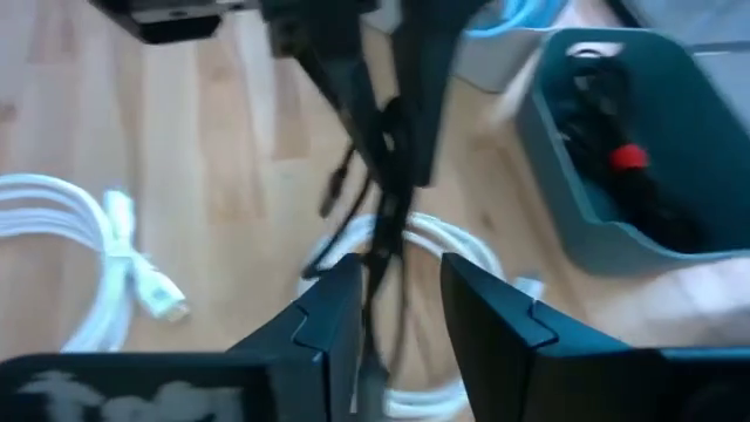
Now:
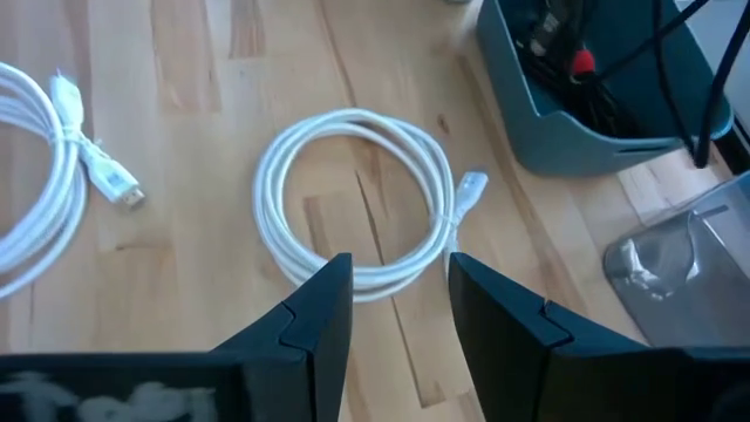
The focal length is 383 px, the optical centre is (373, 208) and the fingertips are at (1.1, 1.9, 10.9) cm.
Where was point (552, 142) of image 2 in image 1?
[607, 246]
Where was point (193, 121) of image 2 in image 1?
[240, 228]
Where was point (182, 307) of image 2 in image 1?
out of view
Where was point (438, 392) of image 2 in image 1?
out of view
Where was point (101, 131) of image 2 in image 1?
[150, 244]
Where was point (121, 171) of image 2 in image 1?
[167, 285]
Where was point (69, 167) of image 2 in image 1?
[116, 284]
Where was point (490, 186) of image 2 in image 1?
[543, 294]
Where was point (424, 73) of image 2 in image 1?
[467, 168]
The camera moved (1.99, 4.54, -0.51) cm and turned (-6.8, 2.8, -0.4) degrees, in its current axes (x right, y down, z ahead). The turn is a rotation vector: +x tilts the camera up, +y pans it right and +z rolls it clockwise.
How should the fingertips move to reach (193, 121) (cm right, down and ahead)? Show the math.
In image 1: (240, 228)
Lens distortion: small
Without the rotation = (240, 228) rotated by (6.8, -2.8, 0.4) degrees = (219, 181)
Shift in y = 181 - 121 = 60 px
Pixels from centre = 181 - 208 = -27 px
Depth = (focal length * move down - pixels from centre * move ahead) / shift = (383 * 4.54 - (-27) * (-0.51)) / 60 = (1738.82 - 13.77) / 60 = 1725.05 / 60 = 28.8 cm
Right of the camera = (x - centre x) * depth / focal length = (193 - 373) * 28.8 / 383 = -13.5 cm
Down from the camera = (y - centre y) * depth / focal length = (121 - 208) * 28.8 / 383 = -6.5 cm
Offset = (right, down, depth) - fingertips = (-13.5, -6.5, 28.8) - (1.1, 1.9, 10.9) = (-14.6, -8.4, 17.9) cm
Between the fingers? no
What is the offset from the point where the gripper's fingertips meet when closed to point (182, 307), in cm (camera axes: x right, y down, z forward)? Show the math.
In image 1: out of view, so can't triangulate
Depth ~ 23.7 cm
Right of the camera ~ -12.0 cm
Down from the camera ~ 6.2 cm
Offset = (right, down, depth) - fingertips = (-12.0, 6.2, 23.7) - (1.1, 1.9, 10.9) = (-13.1, 4.3, 12.8) cm
Between the fingers? no
